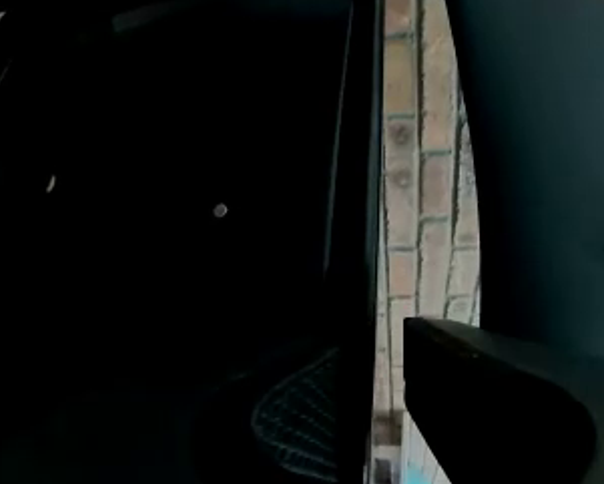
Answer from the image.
how much deeper in the frame is the surface at <412, 179> than the surface at <452, 111>
Estimated 7.8cm.

how much deeper in the frame is the surface at <422, 213> than the surface at <428, 143>
Estimated 7.0cm.

Range to the surface at <406, 129>?
Around 40.6cm.

Give me the depth of the surface at <442, 185>.
Depth: 43.9cm.

